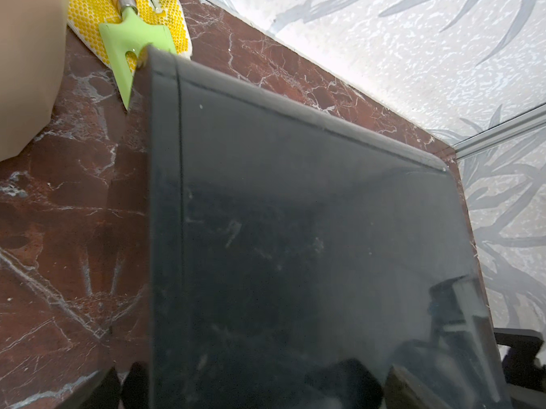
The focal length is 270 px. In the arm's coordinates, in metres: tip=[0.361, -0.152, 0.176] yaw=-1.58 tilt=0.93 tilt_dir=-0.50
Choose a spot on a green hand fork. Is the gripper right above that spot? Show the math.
Green hand fork: pixel (127, 36)
Where the gripper would land: (250, 381)
Error right in the picture ≈ -0.052 m
Error up in the picture ≈ 0.268 m
Picture right, in the arm's axes = (cos(yaw), sin(yaw)) = (cos(-1.58), sin(-1.58)) = (-0.009, -1.000)
Picture up, in the arm's axes = (-sin(yaw), cos(yaw)) = (1.000, -0.009)
Move = error right * picture right + error up * picture up = -0.052 * (-0.009, -1.000) + 0.268 * (1.000, -0.009) = (0.268, 0.050) m
Target = tip + move = (0.361, -0.152) + (0.268, 0.050) = (0.629, -0.102) m
Length of the move = sqrt(0.268^2 + 0.050^2) = 0.273 m
Lined up (within 0.02 m)? 0.273 >= 0.02, so no
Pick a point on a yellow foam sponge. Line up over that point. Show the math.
Yellow foam sponge: pixel (92, 9)
Where the gripper would land: (250, 381)
Error right in the picture ≈ -0.085 m
Error up in the picture ≈ 0.285 m
Picture right, in the arm's axes = (cos(yaw), sin(yaw)) = (cos(-1.58), sin(-1.58)) = (-0.009, -1.000)
Picture up, in the arm's axes = (-sin(yaw), cos(yaw)) = (1.000, -0.009)
Move = error right * picture right + error up * picture up = -0.085 * (-0.009, -1.000) + 0.285 * (1.000, -0.009) = (0.286, 0.082) m
Target = tip + move = (0.361, -0.152) + (0.286, 0.082) = (0.647, -0.070) m
Length of the move = sqrt(0.286^2 + 0.082^2) = 0.298 m
Lined up already (within 0.02 m)? 0.298 >= 0.02, so no
